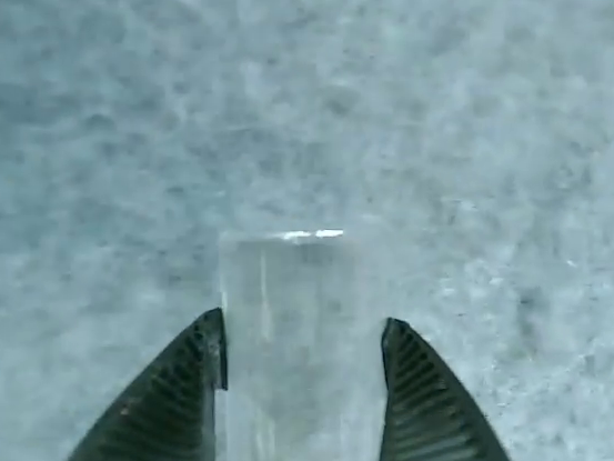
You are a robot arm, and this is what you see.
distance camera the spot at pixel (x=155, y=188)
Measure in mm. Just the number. 136
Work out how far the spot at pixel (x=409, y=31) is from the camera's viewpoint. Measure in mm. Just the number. 137
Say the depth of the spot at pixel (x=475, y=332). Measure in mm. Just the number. 156
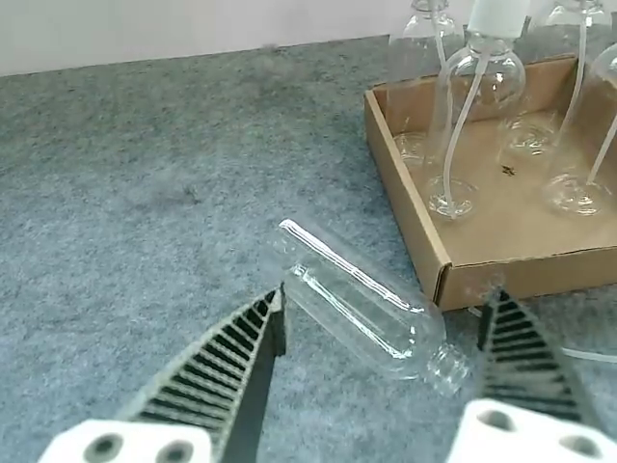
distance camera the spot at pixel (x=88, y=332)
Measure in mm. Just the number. 237
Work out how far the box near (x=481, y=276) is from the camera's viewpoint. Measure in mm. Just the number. 200
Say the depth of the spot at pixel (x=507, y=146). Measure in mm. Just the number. 300
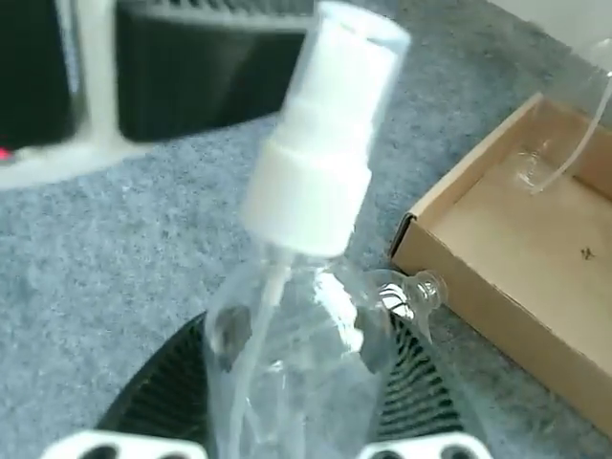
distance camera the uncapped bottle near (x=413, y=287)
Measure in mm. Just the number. 209
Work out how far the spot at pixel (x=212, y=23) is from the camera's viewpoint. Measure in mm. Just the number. 73
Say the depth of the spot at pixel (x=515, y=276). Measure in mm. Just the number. 242
